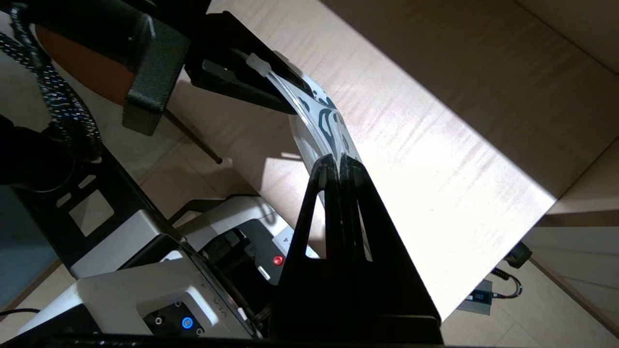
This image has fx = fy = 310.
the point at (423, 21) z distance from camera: 366mm.
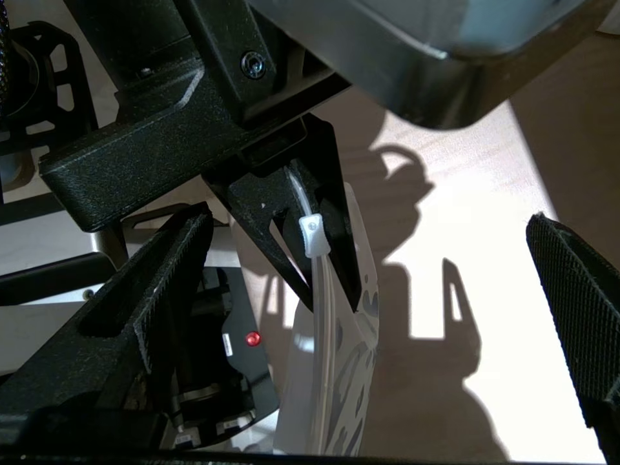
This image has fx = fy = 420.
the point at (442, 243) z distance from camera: 266mm.
